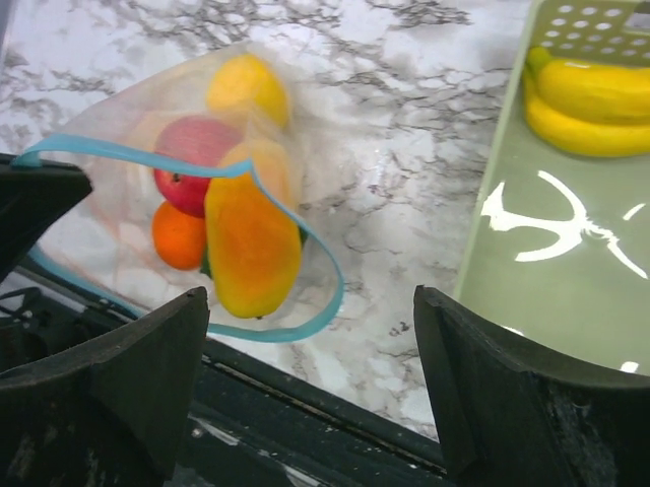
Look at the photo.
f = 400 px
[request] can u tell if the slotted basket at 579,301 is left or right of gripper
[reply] Right, as far as I can tell.
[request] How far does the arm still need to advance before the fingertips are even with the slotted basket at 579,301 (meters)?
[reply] It's 0.10 meters.
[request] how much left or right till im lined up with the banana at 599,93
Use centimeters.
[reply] Something like 20 centimeters to the right.
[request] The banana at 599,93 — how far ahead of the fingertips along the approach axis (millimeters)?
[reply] 174 millimeters forward.
